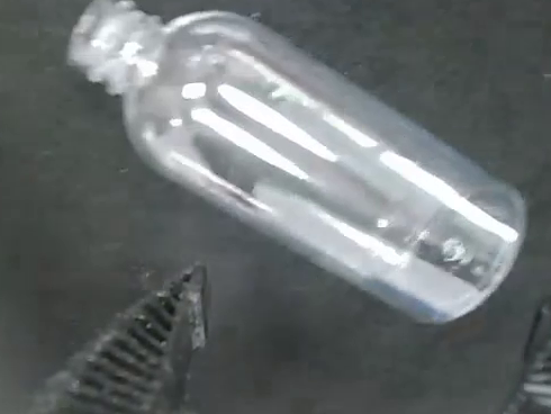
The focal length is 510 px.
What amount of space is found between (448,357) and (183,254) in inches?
4.21

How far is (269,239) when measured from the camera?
169mm

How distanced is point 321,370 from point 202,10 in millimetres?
136

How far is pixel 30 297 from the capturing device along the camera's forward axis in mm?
175

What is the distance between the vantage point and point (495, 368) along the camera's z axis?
0.199m

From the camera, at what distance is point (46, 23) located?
13.4cm

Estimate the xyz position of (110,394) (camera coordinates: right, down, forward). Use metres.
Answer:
(-0.029, 0.033, 0.089)

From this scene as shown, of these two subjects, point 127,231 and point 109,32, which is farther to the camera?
point 127,231

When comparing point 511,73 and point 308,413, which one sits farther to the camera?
point 308,413

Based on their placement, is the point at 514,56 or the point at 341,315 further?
the point at 341,315

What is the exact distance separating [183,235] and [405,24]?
0.091m

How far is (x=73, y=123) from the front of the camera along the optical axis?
147 mm

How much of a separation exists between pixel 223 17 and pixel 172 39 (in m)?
0.015

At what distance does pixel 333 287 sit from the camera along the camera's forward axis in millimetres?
180

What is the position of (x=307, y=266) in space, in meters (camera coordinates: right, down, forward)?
(0.011, 0.020, 0.175)

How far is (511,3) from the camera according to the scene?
0.138 meters

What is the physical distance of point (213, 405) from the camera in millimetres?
203
